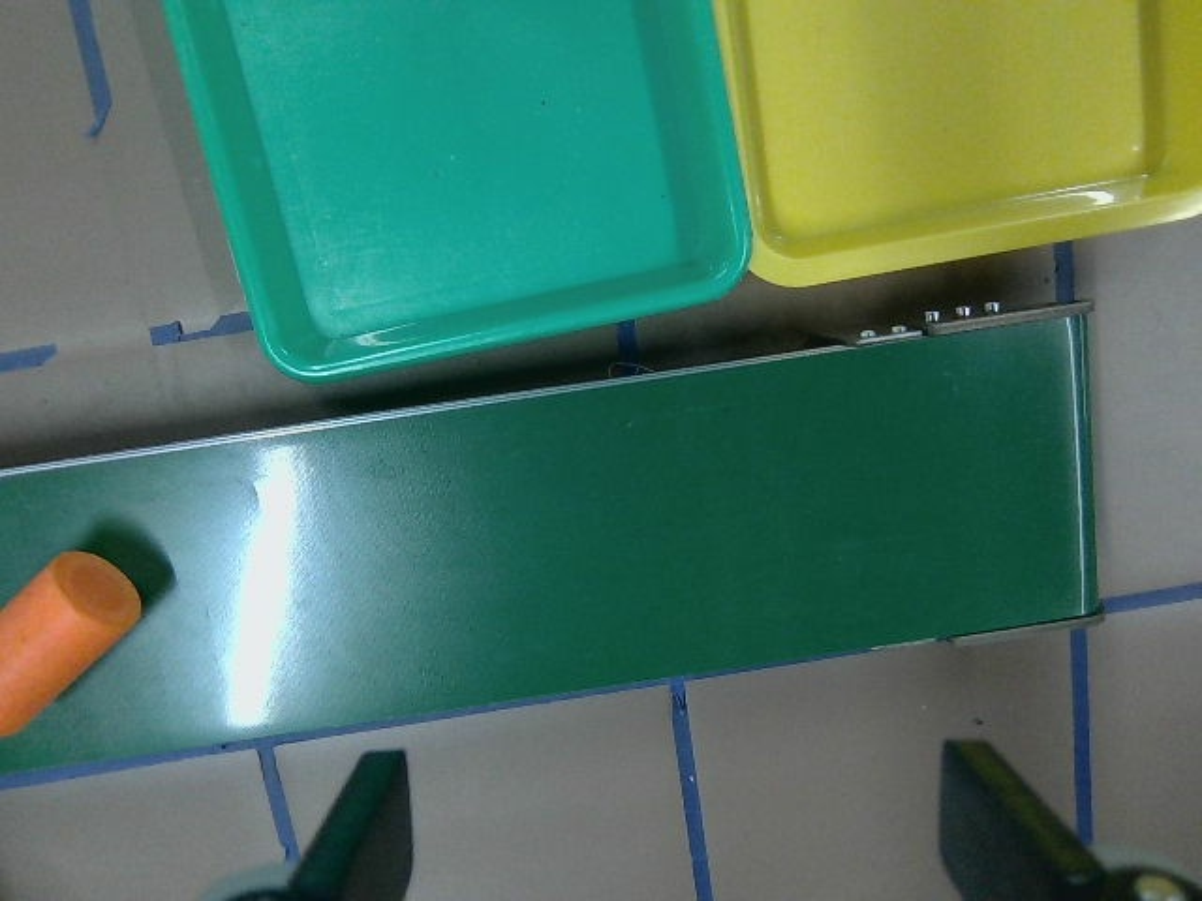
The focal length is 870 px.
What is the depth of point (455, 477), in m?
0.410
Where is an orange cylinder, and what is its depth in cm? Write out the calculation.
Pixel: (77, 609)
Endpoints: (12, 600), (80, 673)
Size in the image = √((80 − 12)² + (673 − 600)²) = 100 px
Real size ≈ 4.5 cm
Depth = focal length × real size / size in the image = 870 × 4.5 / 100 = 39.1 cm
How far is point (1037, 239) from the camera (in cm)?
43.2
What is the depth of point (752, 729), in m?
0.514
